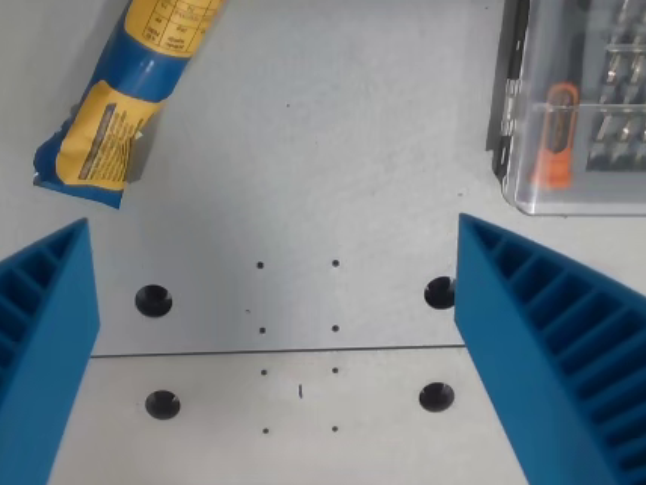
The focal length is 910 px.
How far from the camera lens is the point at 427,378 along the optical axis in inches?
18.70

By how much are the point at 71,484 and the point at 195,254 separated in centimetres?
15.6

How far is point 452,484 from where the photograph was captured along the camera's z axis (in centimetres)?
50.6

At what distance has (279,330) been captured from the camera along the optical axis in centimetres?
45.7

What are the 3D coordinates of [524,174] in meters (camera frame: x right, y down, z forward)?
(0.088, -0.030, 0.404)

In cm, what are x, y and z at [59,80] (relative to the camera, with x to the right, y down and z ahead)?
(-11.4, -7.0, 39.2)

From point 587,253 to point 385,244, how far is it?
9.8cm

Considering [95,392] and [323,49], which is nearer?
[323,49]

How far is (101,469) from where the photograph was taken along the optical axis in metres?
0.49

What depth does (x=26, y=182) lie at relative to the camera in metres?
0.41

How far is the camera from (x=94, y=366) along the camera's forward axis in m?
0.46

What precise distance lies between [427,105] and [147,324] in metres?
0.17

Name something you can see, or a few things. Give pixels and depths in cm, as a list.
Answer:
- grey table (369, 115): 40.9 cm
- blue bag (165, 30): 35.0 cm

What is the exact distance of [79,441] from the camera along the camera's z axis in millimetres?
480

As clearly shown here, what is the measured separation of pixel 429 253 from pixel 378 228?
28mm

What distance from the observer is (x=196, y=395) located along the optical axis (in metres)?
0.47

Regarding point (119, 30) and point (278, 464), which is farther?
point (278, 464)
